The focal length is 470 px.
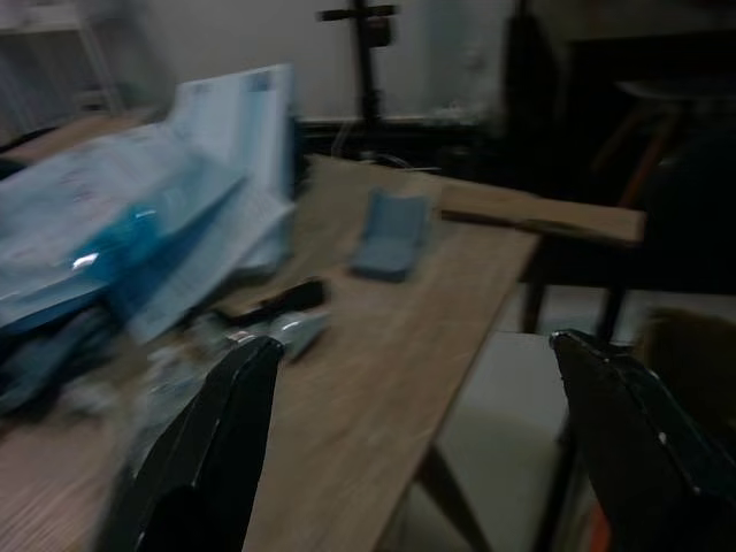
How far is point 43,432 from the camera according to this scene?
0.917 ft

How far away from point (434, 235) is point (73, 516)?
28.0 cm

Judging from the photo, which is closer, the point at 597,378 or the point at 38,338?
the point at 597,378

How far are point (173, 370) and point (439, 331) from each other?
0.521ft

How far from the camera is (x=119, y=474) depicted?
9.38 inches

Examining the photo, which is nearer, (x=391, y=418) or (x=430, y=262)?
(x=391, y=418)

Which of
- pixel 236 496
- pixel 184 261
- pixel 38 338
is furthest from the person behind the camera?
pixel 184 261

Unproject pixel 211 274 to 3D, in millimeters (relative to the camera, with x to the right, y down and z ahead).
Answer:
(-114, -3, 332)

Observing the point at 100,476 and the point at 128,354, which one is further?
the point at 128,354

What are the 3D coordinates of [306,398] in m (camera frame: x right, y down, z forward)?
(-0.038, 0.069, 0.269)

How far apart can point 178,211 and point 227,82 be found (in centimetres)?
14.4

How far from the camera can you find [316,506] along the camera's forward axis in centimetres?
22.4

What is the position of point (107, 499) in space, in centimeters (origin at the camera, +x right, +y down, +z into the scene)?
(-13.5, 11.3, 24.0)

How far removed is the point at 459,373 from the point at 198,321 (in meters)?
0.165

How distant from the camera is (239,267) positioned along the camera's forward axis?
0.335 metres

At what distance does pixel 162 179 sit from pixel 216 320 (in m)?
0.114

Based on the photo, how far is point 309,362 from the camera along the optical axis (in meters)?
0.287

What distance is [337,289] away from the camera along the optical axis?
1.091 feet

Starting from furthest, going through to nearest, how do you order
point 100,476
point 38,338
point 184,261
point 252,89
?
point 252,89 → point 184,261 → point 38,338 → point 100,476

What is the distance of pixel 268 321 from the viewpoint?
0.307 metres

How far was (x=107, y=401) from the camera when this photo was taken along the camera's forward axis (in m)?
0.279

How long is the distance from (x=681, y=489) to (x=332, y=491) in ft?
0.622

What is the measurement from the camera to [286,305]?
0.315 meters
